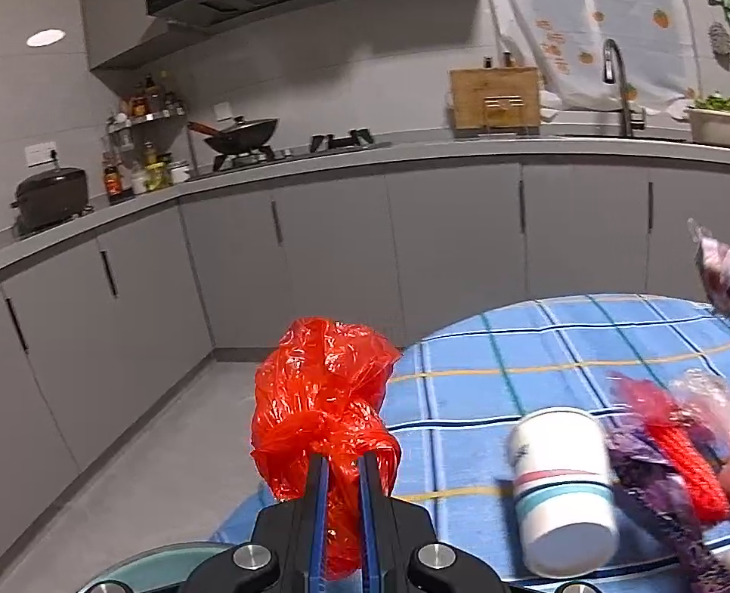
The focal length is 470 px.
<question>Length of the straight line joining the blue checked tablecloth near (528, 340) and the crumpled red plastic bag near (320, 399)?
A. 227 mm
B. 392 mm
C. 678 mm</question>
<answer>B</answer>
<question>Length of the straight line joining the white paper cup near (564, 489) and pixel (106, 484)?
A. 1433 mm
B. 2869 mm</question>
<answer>A</answer>
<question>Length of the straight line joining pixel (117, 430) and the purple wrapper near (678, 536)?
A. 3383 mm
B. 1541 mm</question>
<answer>B</answer>
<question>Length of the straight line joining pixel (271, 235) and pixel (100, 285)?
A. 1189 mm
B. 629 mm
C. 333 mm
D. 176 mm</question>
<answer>B</answer>
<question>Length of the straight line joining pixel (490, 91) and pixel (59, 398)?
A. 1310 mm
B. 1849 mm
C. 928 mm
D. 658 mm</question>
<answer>B</answer>
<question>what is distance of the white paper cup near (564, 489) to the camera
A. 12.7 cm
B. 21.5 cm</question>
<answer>B</answer>
